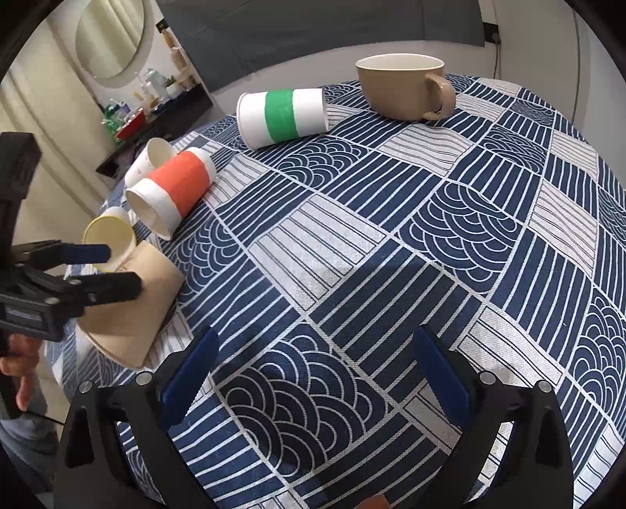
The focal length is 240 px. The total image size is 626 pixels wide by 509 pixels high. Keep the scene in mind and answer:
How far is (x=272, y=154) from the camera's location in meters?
0.258

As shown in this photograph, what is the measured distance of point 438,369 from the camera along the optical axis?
81 millimetres

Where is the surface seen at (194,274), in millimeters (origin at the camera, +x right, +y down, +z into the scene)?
(-100, 12, 189)

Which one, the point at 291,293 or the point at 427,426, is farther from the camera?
the point at 291,293

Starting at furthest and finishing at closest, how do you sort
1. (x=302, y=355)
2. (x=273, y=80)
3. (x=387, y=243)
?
(x=273, y=80) > (x=387, y=243) > (x=302, y=355)

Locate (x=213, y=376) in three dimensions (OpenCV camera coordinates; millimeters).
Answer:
(-64, 75, 134)

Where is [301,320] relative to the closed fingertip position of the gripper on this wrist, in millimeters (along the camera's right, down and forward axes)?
(-7, -1, 11)

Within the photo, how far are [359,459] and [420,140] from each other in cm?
25.7

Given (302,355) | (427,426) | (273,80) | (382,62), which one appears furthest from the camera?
(273,80)

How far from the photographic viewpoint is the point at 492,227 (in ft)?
0.427

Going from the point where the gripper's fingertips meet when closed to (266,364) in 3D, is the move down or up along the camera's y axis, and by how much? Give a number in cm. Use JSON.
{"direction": "down", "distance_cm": 2.5}

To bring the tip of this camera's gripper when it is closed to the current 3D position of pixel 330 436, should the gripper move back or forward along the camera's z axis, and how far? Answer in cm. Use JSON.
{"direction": "back", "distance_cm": 3.0}

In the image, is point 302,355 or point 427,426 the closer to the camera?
point 427,426

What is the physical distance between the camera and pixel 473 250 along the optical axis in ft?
0.419

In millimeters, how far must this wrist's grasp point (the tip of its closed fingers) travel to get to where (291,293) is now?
31

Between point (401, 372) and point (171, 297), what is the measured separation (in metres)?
0.170

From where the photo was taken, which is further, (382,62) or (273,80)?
(273,80)

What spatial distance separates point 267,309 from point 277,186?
120 mm

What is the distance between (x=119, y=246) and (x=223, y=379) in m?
0.240

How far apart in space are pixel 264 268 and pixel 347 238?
0.202ft

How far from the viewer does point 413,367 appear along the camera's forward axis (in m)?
0.107

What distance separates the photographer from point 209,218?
226 millimetres

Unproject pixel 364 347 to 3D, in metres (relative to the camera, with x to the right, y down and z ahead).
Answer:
(0.028, 0.046, 0.121)

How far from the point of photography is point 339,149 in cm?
22.2

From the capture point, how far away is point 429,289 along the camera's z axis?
12.6cm

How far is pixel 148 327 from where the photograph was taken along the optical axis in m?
0.143

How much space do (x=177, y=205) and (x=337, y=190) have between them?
0.155 m
